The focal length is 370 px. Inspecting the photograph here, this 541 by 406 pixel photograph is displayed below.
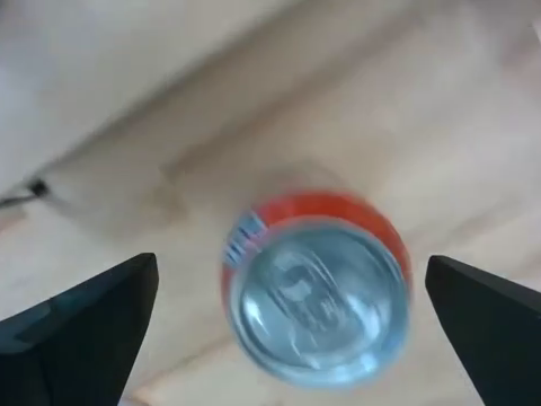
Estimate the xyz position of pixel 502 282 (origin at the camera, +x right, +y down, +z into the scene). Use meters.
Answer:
(0.055, 0.019, 0.087)

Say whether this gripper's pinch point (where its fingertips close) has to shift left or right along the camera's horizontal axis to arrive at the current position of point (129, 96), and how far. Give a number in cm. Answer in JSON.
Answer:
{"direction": "left", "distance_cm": 7.6}

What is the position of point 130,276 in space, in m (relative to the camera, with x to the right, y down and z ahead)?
(-0.034, 0.018, 0.087)

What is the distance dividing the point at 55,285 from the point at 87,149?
3.88 inches

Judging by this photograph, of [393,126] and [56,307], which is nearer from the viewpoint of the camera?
[56,307]

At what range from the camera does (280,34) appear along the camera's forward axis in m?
0.21

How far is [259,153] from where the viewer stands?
8.70 inches

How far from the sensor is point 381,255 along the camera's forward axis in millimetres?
106

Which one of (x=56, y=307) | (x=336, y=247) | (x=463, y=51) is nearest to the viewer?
(x=56, y=307)

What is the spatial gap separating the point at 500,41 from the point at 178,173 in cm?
19.7

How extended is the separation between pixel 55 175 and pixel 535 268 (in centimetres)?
30.6

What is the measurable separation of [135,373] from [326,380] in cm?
19.1

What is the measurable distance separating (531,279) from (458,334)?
6.83 inches

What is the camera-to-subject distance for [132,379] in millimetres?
256

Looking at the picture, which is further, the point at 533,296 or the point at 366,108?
the point at 366,108

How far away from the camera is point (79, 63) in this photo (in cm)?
17.4

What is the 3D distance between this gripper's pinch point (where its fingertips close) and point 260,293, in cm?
1.4

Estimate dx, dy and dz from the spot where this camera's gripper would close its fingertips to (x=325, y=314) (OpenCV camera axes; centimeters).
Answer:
(1.0, 1.4, 0.2)

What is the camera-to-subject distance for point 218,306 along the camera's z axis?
0.793ft

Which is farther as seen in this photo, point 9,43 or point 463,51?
point 463,51

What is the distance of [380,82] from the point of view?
8.25 inches

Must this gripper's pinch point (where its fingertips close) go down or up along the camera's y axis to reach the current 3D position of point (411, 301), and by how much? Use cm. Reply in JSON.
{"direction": "down", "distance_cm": 4.4}

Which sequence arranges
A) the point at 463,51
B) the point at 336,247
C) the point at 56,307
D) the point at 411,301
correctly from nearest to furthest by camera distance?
the point at 56,307 → the point at 336,247 → the point at 463,51 → the point at 411,301

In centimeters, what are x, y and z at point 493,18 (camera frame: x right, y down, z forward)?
(12.0, -10.0, 20.0)

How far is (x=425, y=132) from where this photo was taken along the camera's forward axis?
8.40 inches

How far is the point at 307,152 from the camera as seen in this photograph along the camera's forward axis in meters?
0.22

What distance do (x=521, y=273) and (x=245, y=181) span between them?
179 millimetres
